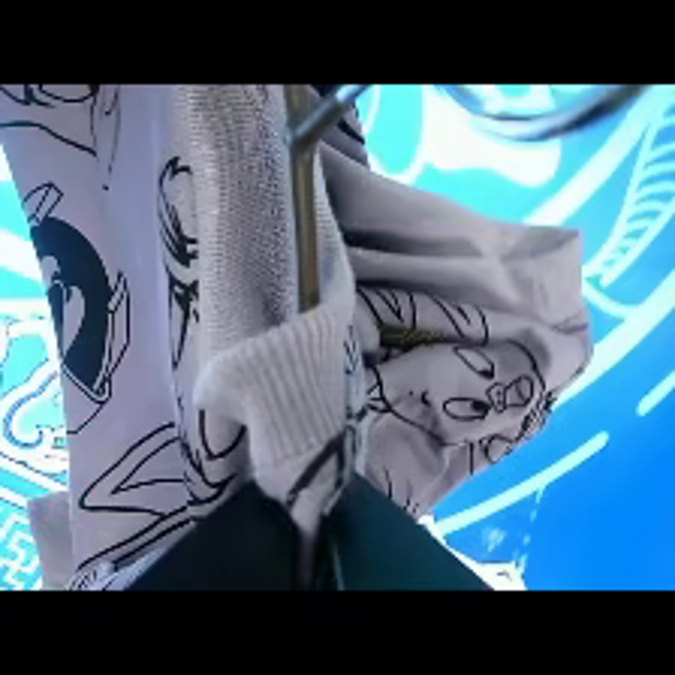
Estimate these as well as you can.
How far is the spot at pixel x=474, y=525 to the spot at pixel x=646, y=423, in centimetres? Approximately 15.1 centimetres.
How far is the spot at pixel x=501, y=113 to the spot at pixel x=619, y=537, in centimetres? Approximately 31.5 centimetres.
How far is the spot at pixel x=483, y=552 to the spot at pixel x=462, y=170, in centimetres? Approximately 25.6 centimetres.
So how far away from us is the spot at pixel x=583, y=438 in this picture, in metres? Approximately 0.487 metres.
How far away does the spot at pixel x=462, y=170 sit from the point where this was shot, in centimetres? Approximately 42.3 centimetres.
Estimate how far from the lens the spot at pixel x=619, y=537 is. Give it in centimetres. Approximately 51.1 centimetres.
